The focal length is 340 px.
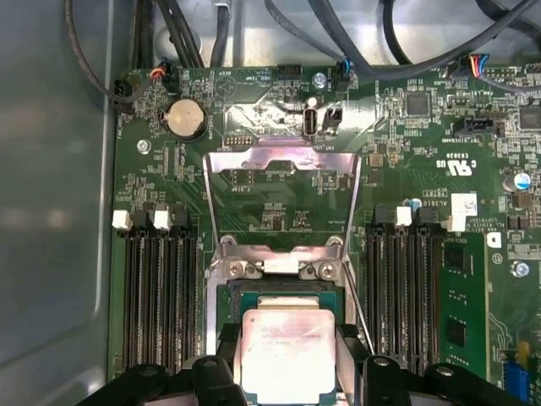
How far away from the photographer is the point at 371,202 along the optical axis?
0.17 meters

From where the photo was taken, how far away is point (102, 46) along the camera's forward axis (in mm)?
172

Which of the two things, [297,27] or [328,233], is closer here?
[328,233]

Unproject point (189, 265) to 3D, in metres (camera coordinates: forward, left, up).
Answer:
(0.174, 0.041, -0.030)

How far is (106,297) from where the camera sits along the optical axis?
0.569ft

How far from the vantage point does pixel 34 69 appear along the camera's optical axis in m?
0.12

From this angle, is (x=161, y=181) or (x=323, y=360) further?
(x=161, y=181)

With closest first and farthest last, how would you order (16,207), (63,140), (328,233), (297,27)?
(16,207)
(63,140)
(328,233)
(297,27)

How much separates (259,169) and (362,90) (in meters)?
0.07

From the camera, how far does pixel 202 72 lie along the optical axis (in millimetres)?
183

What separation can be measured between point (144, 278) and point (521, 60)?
0.782 feet

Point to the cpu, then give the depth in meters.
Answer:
(287, 353), 0.149 meters

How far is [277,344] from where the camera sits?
0.15 metres

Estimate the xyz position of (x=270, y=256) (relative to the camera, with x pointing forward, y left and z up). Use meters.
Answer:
(0.167, -0.001, -0.025)

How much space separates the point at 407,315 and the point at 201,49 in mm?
188

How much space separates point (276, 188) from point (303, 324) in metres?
0.07

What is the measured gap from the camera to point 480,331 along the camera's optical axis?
137mm

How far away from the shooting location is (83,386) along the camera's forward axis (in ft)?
0.52
